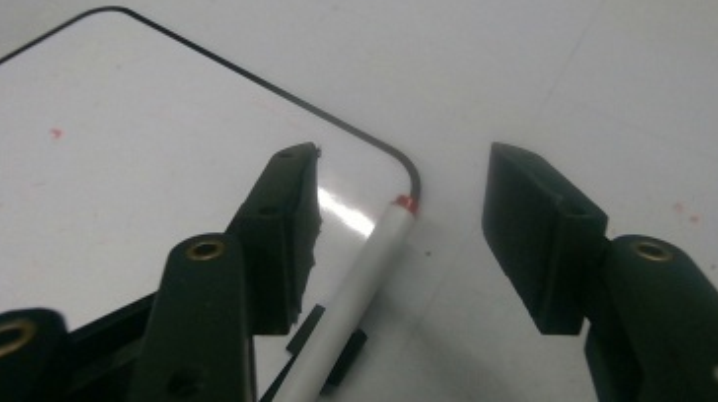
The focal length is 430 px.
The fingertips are 4.3 cm off the table.
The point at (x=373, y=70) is 0.0 cm above the table.
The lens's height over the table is 13.7 cm.
